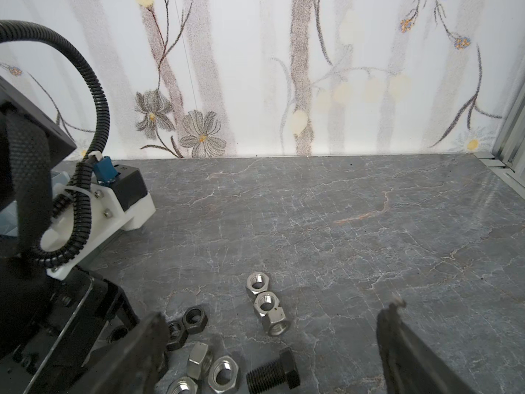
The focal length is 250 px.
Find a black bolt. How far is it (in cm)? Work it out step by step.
Pixel: (279, 371)
Edges: (246, 380), (296, 366)
Size in pixels = sqrt((296 - 246)**2 + (380 - 366)**2) = 52 px
Real size ~ 4.2 cm
Distance = focal length * real size / size in pixels = 250 * 4.2 / 52 = 20.2 cm
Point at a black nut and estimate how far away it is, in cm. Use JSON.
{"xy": [194, 318], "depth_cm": 25.2}
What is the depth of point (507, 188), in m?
0.372
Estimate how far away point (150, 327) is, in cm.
9.3
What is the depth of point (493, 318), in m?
0.231
